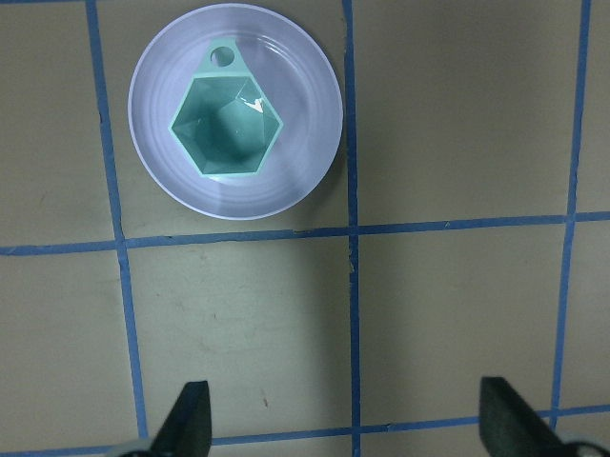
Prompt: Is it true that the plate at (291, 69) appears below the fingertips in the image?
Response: No.

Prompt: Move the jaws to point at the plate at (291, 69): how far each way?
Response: Left 1.2 inches and up 7.2 inches.

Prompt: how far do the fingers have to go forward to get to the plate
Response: Around 11.5 inches.

